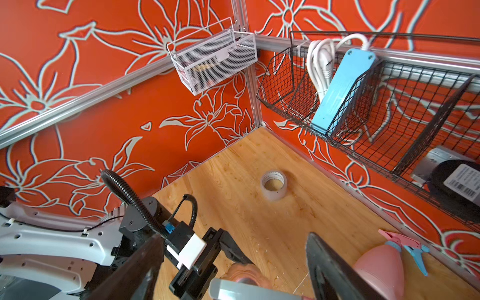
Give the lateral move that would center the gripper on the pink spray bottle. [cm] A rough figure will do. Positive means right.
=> 30
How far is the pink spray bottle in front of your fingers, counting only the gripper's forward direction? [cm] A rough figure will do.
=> 15
